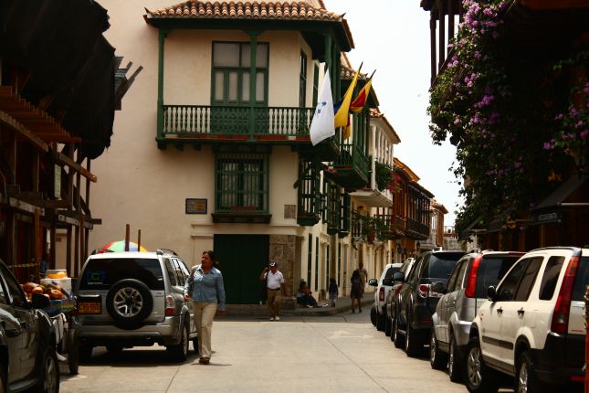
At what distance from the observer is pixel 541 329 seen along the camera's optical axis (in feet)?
36.6

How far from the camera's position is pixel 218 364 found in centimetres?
1828

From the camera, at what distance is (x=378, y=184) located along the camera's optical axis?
61625 millimetres

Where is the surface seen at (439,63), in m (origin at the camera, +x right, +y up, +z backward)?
(4.07, 3.72, -31.30)

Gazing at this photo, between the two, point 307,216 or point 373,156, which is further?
point 373,156

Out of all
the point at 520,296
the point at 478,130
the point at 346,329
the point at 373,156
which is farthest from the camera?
the point at 373,156

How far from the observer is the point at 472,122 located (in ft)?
73.7

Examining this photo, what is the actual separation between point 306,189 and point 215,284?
2111 cm

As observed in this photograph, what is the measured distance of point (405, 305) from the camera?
70.8ft

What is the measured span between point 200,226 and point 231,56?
584 centimetres

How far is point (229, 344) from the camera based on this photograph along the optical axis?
23.3 metres

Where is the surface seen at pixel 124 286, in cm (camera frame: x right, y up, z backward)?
(-273, -144, -1794)

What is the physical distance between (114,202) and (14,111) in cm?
2044

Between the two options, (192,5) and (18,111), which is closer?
(18,111)

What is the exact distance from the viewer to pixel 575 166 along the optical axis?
62.5ft

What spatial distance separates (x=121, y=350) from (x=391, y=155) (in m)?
55.0

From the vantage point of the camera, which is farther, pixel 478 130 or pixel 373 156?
pixel 373 156

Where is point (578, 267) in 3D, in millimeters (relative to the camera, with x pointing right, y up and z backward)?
(2791, -695, -10984)

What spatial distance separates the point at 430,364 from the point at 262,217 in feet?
62.9

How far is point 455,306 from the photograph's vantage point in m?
16.2

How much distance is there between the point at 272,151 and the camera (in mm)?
37688

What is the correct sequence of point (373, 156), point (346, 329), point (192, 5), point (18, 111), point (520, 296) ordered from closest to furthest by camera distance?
point (520, 296), point (18, 111), point (346, 329), point (192, 5), point (373, 156)

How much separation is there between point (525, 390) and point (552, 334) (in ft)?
2.67
